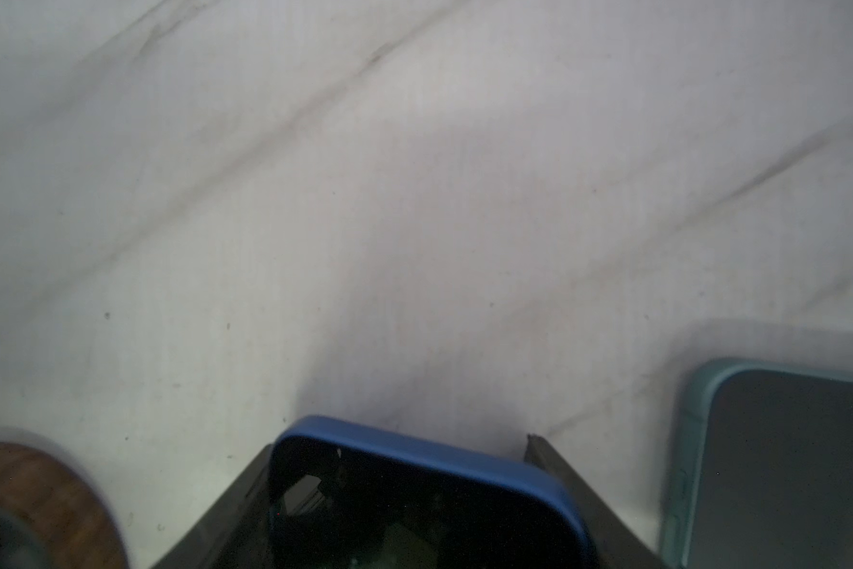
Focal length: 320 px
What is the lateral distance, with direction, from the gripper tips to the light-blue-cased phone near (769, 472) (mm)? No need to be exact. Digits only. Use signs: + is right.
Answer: +96
